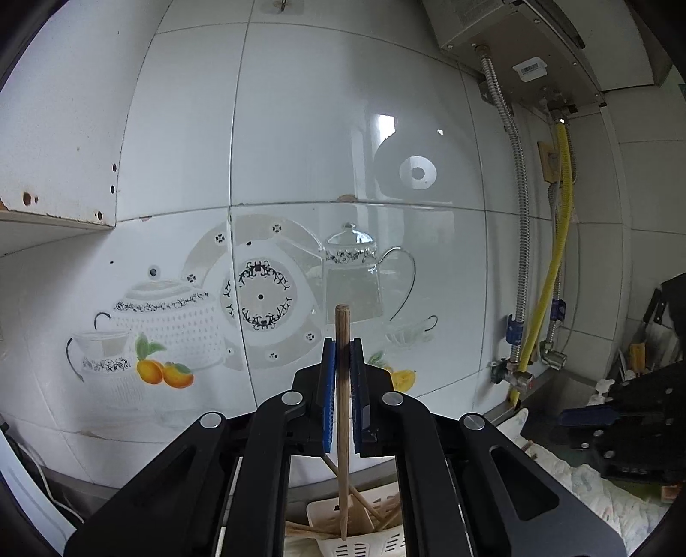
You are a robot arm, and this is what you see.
How far is the surface at [220, 233] from where the picture was taken?
around 22.1 cm

Please report the distance between the lens and the surface at [346, 347].
around 11.9 cm

how far away is the surface at [531, 202] from the camera in this shot
around 38.5 cm

Quick check: how far is the surface at [346, 347] from the surface at [372, 412]?
around 4.6 cm

